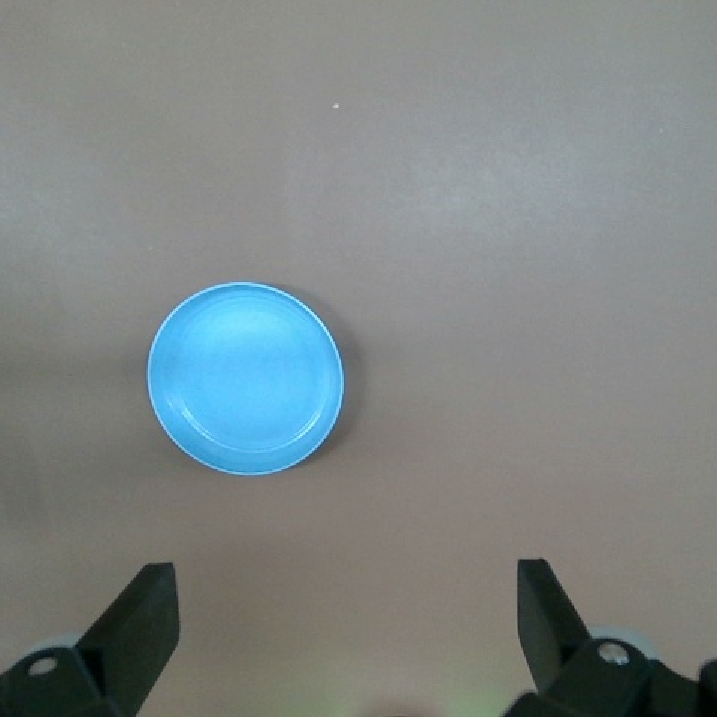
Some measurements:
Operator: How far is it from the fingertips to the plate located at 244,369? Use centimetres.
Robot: 45
